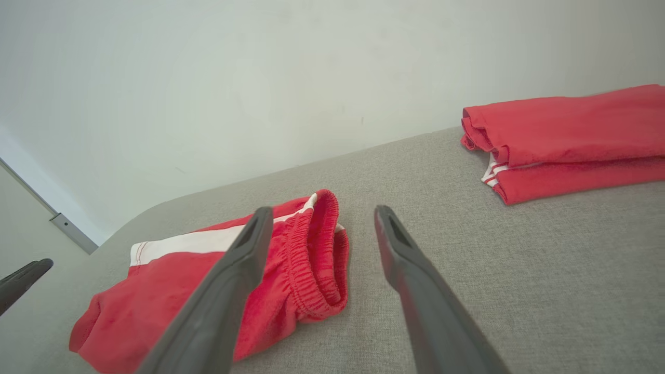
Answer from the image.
Which is the more faraway one, pixel (447, 125) or pixel (602, 232)?
Pixel (447, 125) is further away.

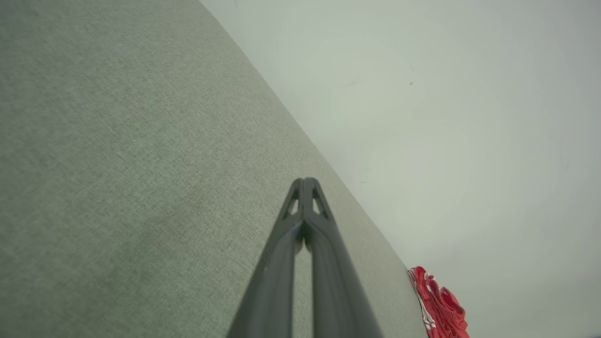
Which is the more faraway one, pixel (155, 301) or pixel (210, 111)?
Pixel (210, 111) is further away.

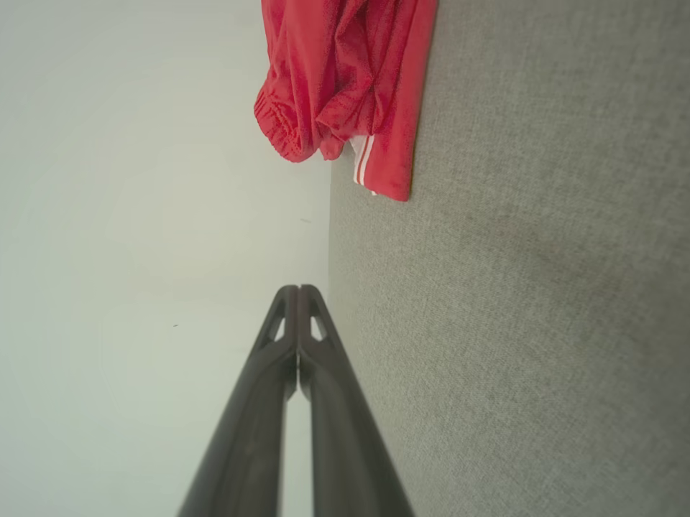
Which is the more faraway one, pixel (645, 139) or pixel (182, 42)?
Pixel (182, 42) is further away.

